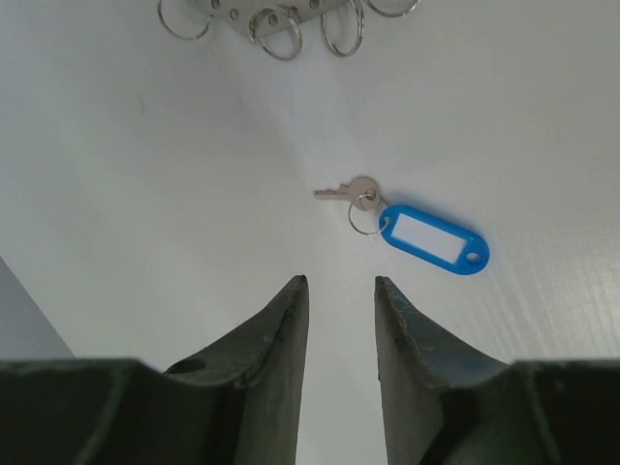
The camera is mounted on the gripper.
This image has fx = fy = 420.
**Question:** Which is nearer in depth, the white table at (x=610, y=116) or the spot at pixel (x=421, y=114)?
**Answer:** the white table at (x=610, y=116)

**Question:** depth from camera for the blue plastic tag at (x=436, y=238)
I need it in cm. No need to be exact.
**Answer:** 17cm

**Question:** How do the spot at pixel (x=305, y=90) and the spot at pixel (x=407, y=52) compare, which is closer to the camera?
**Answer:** the spot at pixel (x=407, y=52)

